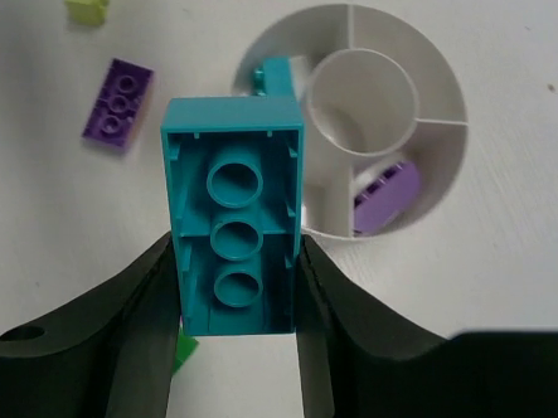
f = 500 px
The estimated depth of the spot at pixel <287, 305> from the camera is 5 in.
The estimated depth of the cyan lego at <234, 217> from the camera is 5 in.
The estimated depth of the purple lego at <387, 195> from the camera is 13 in.
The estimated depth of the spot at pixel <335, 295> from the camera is 4 in.
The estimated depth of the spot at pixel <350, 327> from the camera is 3 in.
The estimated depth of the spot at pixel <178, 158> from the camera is 5 in.
